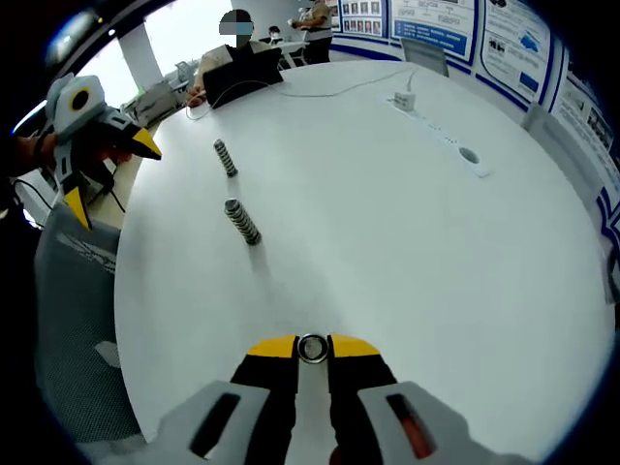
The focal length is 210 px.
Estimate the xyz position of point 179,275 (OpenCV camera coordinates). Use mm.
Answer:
(-148, 39, 187)

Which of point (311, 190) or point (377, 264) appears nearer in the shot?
point (377, 264)

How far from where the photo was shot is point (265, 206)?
0.221 m

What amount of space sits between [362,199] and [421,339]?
153 mm

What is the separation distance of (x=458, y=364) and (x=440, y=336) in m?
0.036

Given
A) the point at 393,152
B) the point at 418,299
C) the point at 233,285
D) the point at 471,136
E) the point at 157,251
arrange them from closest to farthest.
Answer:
1. the point at 418,299
2. the point at 233,285
3. the point at 157,251
4. the point at 393,152
5. the point at 471,136

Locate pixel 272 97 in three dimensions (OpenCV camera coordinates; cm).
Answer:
(-10.0, -34.7, 40.1)

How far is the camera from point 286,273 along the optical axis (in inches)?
7.09

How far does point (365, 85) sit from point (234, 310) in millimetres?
559

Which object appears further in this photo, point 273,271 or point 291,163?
point 291,163

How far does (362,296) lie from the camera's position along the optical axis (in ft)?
0.537

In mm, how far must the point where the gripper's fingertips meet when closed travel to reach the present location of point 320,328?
30

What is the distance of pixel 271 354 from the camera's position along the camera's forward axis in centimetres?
7.9

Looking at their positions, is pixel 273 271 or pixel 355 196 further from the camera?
pixel 355 196

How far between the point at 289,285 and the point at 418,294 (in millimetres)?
114

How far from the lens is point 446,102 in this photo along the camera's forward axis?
365 millimetres

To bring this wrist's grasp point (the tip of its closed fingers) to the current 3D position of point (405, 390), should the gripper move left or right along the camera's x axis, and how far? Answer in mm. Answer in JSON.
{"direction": "right", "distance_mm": 27}

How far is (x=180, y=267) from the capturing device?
0.192 m

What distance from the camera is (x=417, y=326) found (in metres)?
0.144

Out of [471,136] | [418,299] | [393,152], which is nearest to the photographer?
[418,299]

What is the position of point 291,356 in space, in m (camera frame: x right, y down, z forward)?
(-0.010, 0.051, 0.078)

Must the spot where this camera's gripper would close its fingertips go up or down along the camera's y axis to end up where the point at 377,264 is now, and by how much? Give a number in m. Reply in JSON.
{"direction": "up", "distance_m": 0.039}

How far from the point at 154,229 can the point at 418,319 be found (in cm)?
33.7

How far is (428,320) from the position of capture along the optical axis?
0.146 m

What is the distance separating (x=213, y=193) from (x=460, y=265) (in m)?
0.304

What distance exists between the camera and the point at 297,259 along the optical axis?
186 millimetres

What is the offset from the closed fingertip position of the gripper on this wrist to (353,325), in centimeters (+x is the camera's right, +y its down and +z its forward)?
(2.8, 0.7, 2.7)
